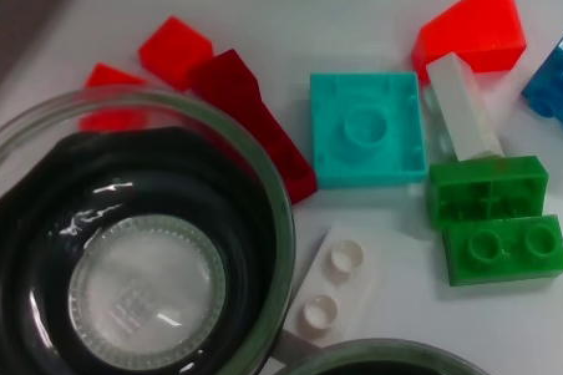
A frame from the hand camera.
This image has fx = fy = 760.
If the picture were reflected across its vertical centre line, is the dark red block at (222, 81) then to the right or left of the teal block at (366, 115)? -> right
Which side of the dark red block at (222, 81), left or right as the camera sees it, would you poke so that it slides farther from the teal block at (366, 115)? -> right
